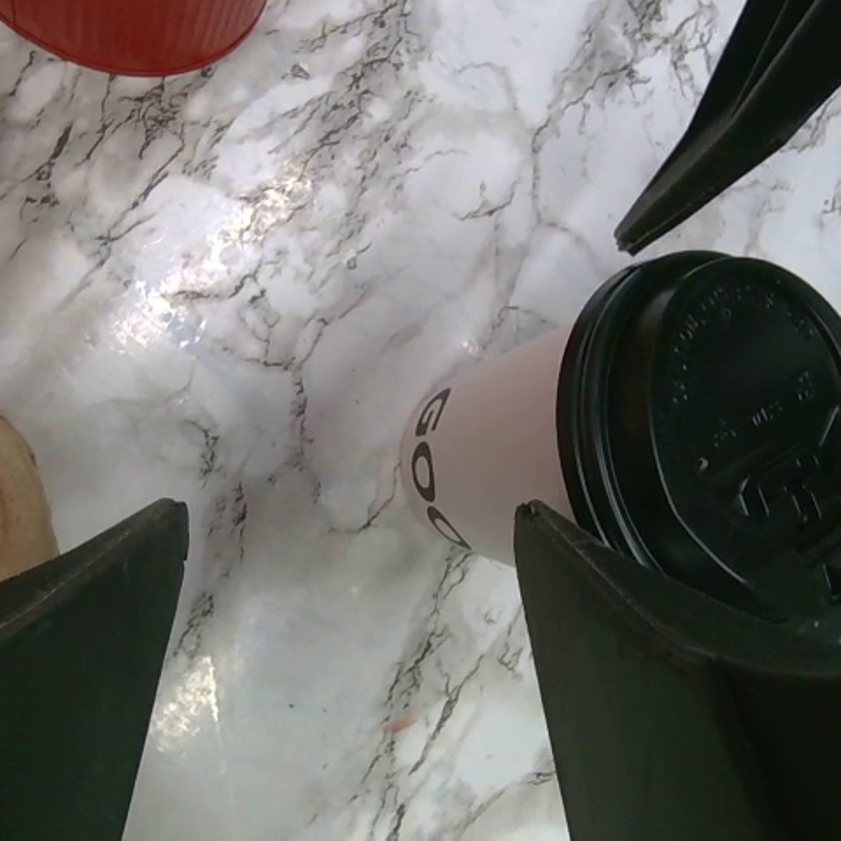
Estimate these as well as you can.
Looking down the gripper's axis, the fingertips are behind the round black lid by 0.5 centimeters.
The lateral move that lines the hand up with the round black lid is 7.9 centimeters to the right.
